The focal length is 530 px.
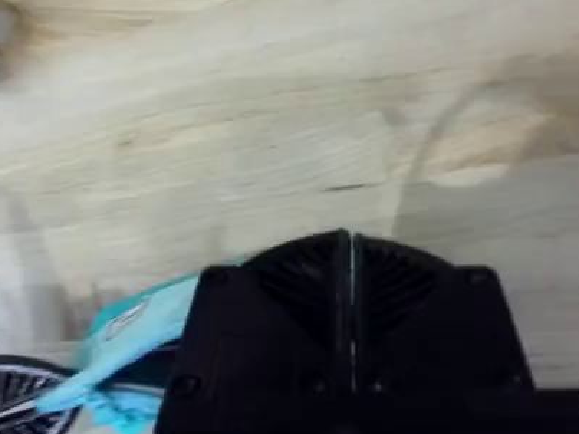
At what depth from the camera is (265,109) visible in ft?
1.181

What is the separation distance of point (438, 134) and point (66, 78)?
0.959 feet

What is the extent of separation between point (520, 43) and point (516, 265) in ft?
0.428

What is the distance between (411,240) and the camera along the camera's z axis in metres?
0.327

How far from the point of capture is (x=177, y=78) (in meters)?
0.386

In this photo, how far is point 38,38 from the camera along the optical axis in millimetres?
434

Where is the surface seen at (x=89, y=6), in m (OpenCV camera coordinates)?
(-0.151, -0.161, 0.412)

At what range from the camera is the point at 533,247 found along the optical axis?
0.980 feet

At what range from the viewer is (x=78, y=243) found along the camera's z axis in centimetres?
43.3

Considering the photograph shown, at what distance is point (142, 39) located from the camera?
1.295 feet

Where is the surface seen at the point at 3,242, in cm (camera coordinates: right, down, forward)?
(-23.6, 2.1, 46.4)

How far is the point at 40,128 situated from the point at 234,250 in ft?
0.641

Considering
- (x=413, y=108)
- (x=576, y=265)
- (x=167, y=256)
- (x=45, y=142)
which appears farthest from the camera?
(x=45, y=142)

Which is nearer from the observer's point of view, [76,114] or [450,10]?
[450,10]

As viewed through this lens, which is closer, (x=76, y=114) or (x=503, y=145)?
(x=503, y=145)

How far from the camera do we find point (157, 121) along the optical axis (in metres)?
0.396

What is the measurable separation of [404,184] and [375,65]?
0.078 meters
